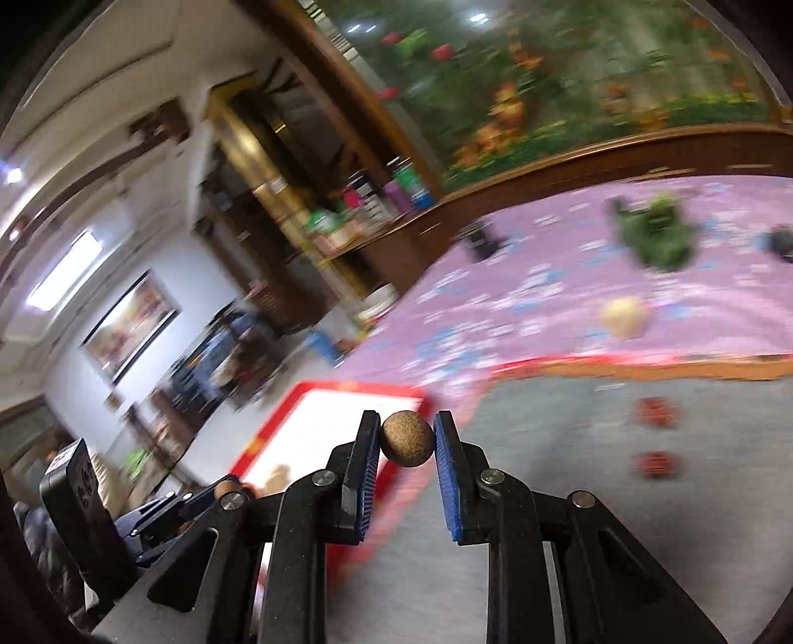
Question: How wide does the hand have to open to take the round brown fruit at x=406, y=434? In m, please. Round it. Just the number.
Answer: 0.02

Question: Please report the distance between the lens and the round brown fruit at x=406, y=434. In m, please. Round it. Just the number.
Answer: 0.11

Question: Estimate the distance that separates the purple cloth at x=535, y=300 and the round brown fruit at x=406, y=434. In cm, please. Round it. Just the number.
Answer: 31

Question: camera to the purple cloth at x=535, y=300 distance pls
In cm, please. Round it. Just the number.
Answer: 36

